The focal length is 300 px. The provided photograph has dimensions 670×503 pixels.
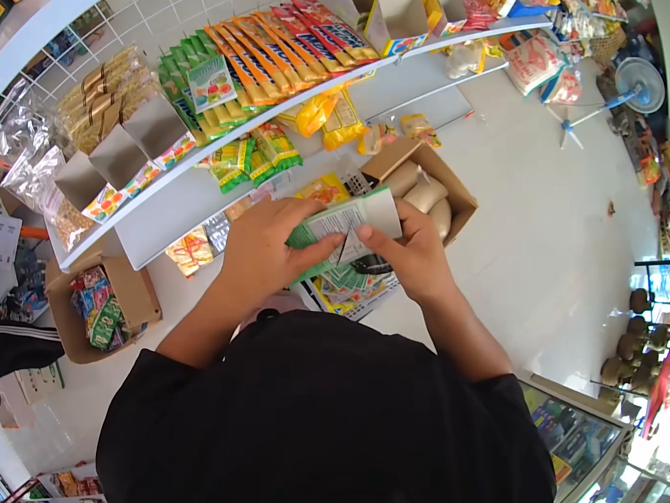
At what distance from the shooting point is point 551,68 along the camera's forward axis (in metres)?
1.38

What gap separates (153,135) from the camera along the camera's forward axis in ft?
1.37

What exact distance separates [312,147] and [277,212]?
24.77 inches

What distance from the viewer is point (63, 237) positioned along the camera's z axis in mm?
396

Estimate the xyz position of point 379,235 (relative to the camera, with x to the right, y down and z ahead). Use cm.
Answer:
(4.2, -1.5, 28.0)

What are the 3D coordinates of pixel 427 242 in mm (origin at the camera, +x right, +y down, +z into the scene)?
(90, -8, 278)

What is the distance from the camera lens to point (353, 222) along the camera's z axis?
0.29 m

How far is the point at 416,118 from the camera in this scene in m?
1.30

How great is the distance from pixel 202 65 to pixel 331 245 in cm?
44.0

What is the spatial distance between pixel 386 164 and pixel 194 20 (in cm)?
65.4

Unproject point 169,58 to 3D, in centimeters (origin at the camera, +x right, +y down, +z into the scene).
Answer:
(-33.5, -40.2, 44.6)

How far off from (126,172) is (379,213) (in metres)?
0.46

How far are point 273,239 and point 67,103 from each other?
55.4 cm

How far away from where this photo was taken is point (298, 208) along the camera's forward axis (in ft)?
0.91

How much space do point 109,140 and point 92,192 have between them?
3.64 inches

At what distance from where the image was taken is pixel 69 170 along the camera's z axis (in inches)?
13.13

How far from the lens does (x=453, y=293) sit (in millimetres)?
291

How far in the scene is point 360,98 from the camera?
1376 millimetres
